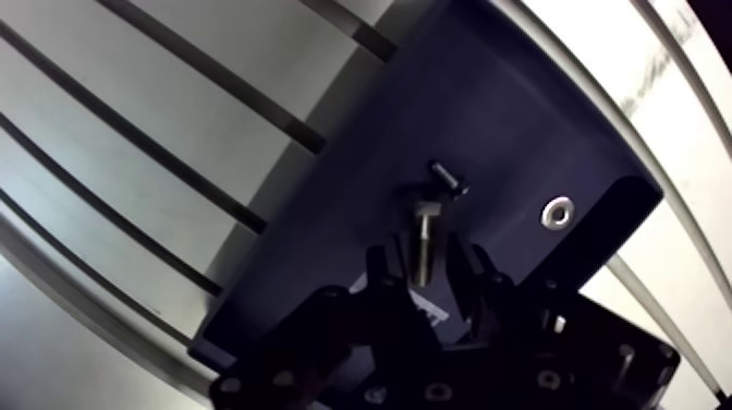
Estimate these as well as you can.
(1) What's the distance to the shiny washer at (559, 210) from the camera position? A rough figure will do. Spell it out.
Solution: eighteen centimetres
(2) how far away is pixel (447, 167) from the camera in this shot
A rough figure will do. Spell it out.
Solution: seventeen centimetres
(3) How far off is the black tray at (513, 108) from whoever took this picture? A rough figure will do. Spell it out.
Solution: sixteen centimetres
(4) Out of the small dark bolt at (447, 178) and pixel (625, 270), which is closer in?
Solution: the small dark bolt at (447, 178)
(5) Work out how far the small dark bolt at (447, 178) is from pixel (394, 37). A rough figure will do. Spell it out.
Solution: six centimetres
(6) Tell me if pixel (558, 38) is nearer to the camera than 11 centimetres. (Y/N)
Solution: N
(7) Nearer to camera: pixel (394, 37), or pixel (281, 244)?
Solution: pixel (394, 37)
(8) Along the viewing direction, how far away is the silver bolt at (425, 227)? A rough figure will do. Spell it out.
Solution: seventeen centimetres
